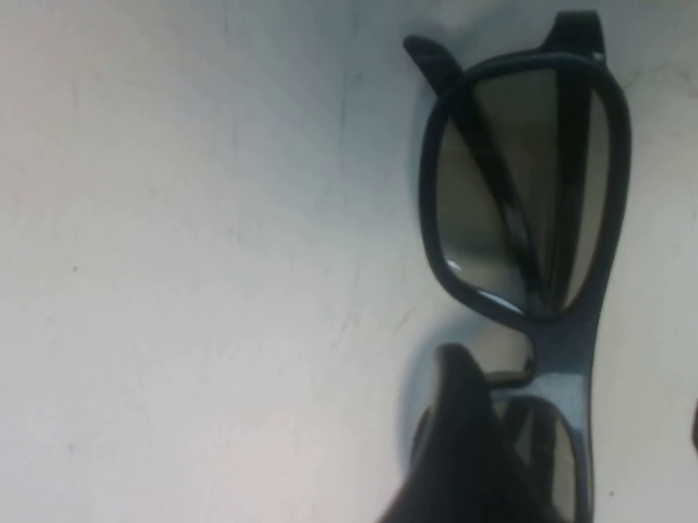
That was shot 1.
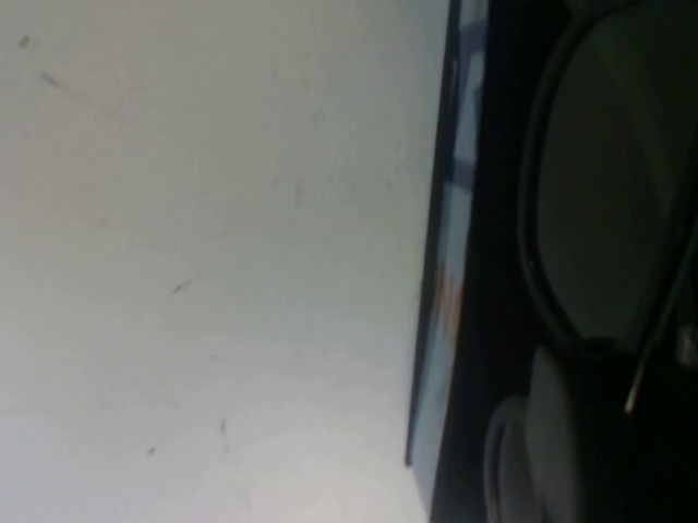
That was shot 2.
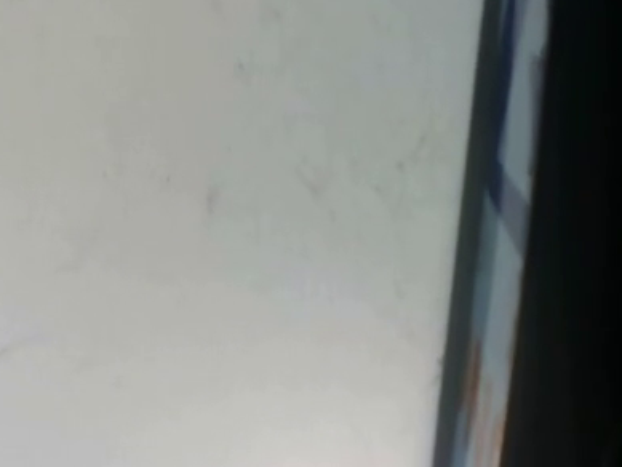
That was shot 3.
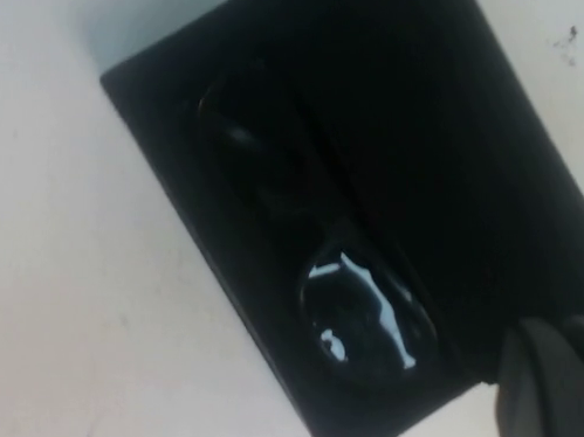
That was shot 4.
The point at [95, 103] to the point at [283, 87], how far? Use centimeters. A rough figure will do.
8
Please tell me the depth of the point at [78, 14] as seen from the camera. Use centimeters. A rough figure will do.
29
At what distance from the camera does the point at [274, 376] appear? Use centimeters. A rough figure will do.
28
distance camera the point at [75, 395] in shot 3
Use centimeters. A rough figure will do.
16
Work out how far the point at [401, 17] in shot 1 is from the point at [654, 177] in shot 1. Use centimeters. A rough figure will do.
8
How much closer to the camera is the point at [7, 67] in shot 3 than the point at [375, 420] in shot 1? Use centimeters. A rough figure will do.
4
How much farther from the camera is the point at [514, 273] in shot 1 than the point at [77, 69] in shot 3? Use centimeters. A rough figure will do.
3
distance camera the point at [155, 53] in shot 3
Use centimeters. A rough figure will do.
15
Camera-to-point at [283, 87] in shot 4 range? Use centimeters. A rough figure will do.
27
